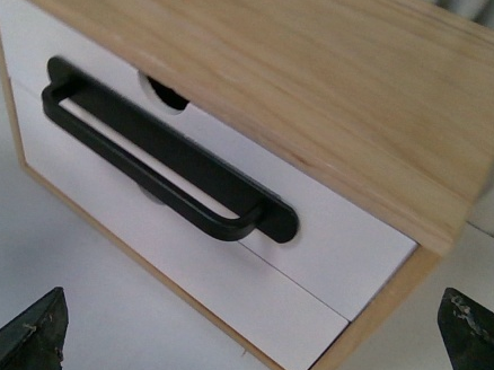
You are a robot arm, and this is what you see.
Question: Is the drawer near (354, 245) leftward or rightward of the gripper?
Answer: right

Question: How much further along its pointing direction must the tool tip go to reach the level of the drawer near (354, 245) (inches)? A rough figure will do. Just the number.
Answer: 5

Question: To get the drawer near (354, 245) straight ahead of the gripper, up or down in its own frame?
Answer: down

